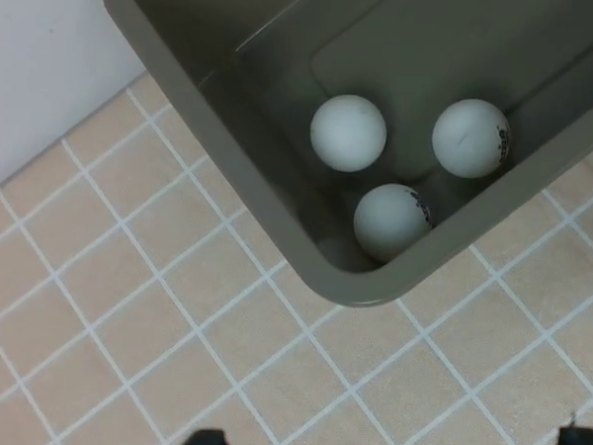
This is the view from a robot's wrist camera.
Guess how far the ball near <469, 131> is from the lens. In inches, please. Just the number. Answer: 17.4
In the real world, how wide is the ball near <469, 131>, in inches? Just the number. Answer: 1.5
